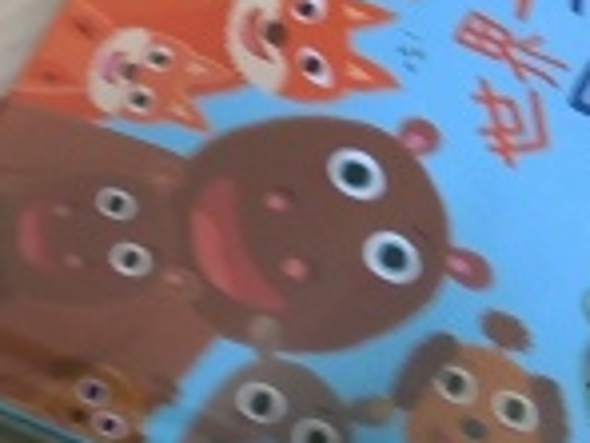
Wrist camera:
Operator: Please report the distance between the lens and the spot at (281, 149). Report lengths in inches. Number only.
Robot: 5.9
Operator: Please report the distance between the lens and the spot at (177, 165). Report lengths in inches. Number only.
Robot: 5.7
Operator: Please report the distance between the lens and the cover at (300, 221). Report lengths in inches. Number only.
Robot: 5.7
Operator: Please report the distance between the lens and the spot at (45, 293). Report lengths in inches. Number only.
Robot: 5.1
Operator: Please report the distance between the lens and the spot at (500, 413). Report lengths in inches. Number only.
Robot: 5.5
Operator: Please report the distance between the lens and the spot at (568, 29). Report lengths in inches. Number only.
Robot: 7.1
